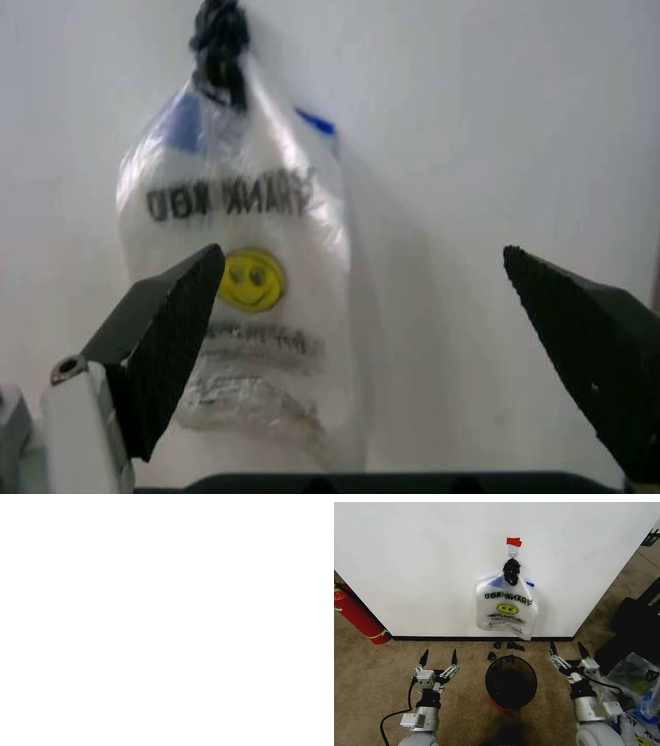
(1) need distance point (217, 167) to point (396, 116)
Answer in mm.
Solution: 223 mm
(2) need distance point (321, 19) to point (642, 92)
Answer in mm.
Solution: 365 mm
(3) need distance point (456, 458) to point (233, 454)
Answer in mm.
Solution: 366 mm
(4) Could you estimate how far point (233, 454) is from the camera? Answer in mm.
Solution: 570 mm
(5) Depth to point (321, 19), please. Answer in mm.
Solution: 388 mm
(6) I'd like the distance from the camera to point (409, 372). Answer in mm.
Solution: 489 mm
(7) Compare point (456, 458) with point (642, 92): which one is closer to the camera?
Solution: Point (642, 92)
